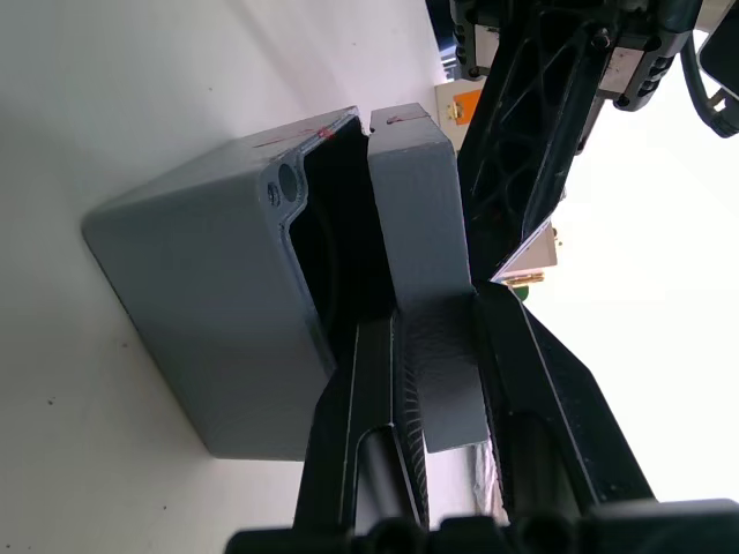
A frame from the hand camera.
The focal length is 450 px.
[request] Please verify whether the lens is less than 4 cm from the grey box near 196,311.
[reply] no
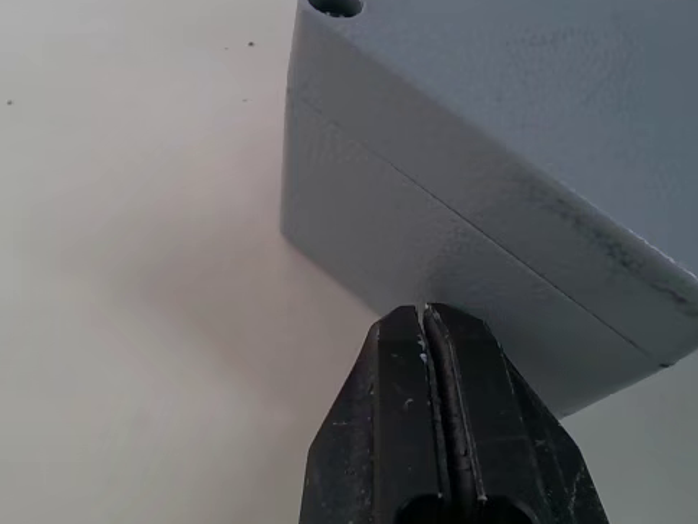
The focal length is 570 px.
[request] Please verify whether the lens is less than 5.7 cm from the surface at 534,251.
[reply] no
